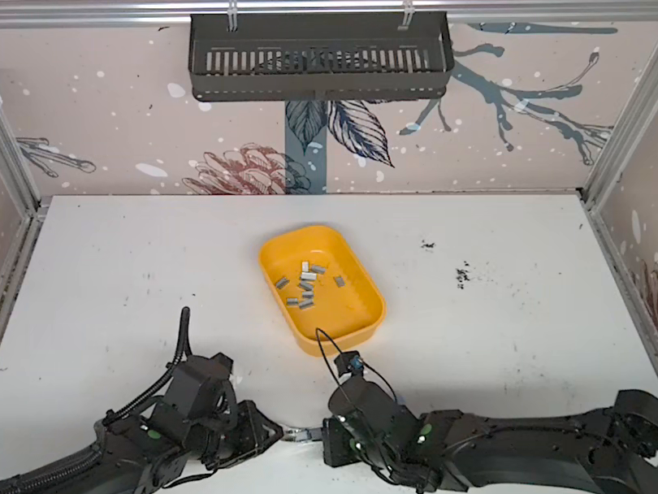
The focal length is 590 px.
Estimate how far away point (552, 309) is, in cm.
105.7
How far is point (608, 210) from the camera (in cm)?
125.3
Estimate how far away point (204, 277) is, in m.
1.112
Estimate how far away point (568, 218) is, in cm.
121.4
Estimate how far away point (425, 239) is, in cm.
116.0
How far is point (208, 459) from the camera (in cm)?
73.8
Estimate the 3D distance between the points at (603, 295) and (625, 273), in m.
0.132
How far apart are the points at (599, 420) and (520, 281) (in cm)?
61.7
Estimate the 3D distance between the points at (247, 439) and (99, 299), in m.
0.460
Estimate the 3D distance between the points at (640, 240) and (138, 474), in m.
1.004
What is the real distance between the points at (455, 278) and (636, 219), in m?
0.369
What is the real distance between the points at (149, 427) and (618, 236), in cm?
101.8
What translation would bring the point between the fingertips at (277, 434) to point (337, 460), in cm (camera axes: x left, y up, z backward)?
-8.1, -1.4, 6.7
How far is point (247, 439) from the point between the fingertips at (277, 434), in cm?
10.7
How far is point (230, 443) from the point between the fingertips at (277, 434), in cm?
12.1
